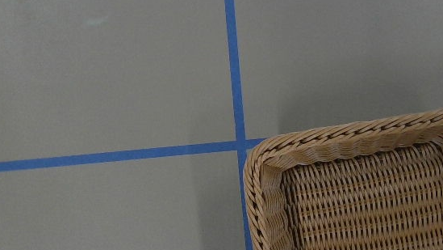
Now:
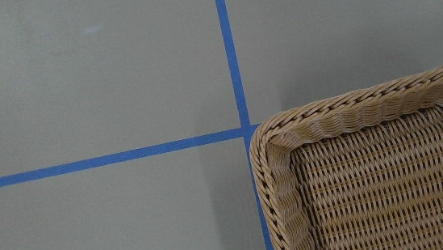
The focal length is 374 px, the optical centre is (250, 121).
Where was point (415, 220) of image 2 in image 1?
out of view
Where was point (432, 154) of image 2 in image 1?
[420, 189]
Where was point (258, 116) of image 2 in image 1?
[254, 132]
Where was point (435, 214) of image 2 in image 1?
[416, 248]
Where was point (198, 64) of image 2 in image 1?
[199, 71]
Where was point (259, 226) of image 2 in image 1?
[243, 241]
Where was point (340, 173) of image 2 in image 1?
[329, 198]
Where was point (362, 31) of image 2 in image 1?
[368, 58]
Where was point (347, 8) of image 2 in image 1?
[355, 33]
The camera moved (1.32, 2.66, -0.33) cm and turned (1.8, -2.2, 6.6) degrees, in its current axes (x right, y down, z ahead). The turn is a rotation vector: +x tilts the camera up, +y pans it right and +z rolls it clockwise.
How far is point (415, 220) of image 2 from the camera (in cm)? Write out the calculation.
Match in image 1: out of view, so can't triangulate
Estimated depth ~ 36.7 cm
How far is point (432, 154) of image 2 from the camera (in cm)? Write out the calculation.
Match in image 1: (420, 189)
Lens distortion: small
Corrected for the turn = (420, 189) rotated by (-1.8, 2.2, -6.6) degrees = (446, 181)
Disparity in y = 181 - 154 = 27 px
Pixels from centre = 181 - 121 = 60 px
Depth = (focal length * move down - pixels from centre * move ahead) / disparity = (374 * 2.66 - 60 * (-0.33)) / 27 = (994.84 - (-19.8)) / 27 = 1014.64 / 27 = 37.6 cm
